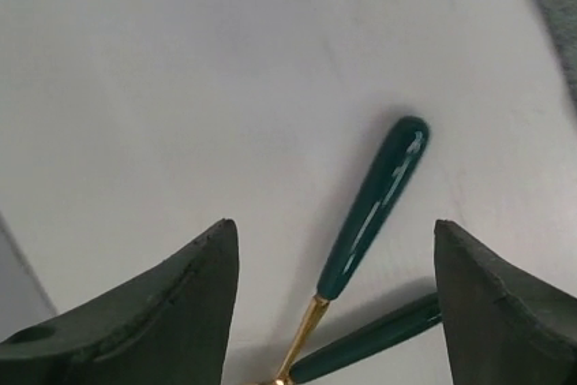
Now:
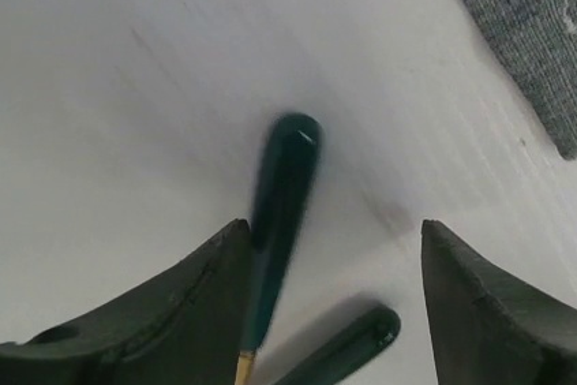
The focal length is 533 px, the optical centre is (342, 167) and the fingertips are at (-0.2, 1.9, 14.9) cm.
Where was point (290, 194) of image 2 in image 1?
[396, 177]
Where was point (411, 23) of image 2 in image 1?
[523, 78]
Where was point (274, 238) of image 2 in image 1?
[374, 211]
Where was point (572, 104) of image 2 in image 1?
out of view
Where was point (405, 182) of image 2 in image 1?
[487, 193]
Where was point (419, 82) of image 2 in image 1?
[517, 120]
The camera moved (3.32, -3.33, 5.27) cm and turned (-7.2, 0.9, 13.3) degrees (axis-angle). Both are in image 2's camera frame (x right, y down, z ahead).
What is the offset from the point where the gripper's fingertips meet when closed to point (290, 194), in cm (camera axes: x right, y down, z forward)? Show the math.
Same point in image 1: (396, 177)
Lens distortion: small
With the camera's turn undone = (396, 177) rotated by (7.2, -0.9, -13.3) degrees = (381, 99)
Disparity in y = 99 - 194 = -95 px
Pixels from centre = 99 - 167 = -68 px
Depth = (focal length * move down - pixels from centre * move ahead) / disparity = (533 * (-3.33) - (-68) * 5.27) / (-95) = (-1774.89 - (-358.36)) / (-95) = -1416.53 / (-95) = 14.9 cm
Right of the camera = (x - centre x) * depth / focal length = (290 - 342) * 14.9 / 533 = -1.5 cm
Down from the camera = (y - centre y) * depth / focal length = (194 - 167) * 14.9 / 533 = 0.8 cm
From the fingertips = (right, down, depth) - fingertips = (-1.5, 0.8, 14.9) - (-0.2, 1.9, 14.9) = (-1.3, -1.1, 0.0) cm
Between the fingers? maybe
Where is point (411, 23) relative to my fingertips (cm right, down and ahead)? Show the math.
Same point in image 1: (523, 78)
Lens distortion: small
With the camera's turn undone = (523, 78) rotated by (7.2, -0.9, -13.3) degrees = (486, -32)
Disparity in x = 486 - 411 = 75 px
Pixels from centre = 486 - 342 = 144 px
Depth = (focal length * move right - pixels from centre * move ahead) / disparity = (533 * 3.32 - 144 * 5.27) / 75 = (1769.56 - 758.88) / 75 = 1010.68 / 75 = 13.5 cm
Right of the camera = (x - centre x) * depth / focal length = (411 - 342) * 13.5 / 533 = 1.7 cm
Down from the camera = (y - centre y) * depth / focal length = (23 - 167) * 13.5 / 533 = -3.6 cm
From the fingertips = (right, down, depth) - fingertips = (1.7, -3.6, 13.5) - (-0.2, 1.9, 14.9) = (1.9, -5.5, -1.4) cm
Between the fingers? no
